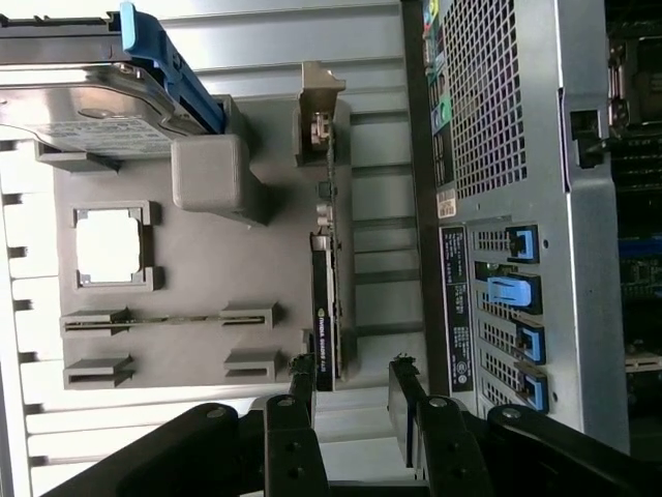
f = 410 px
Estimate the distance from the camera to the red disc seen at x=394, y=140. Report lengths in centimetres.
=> can't see any red disc
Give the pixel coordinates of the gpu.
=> x=324, y=305
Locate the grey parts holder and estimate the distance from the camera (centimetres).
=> x=197, y=270, 29.8 centimetres
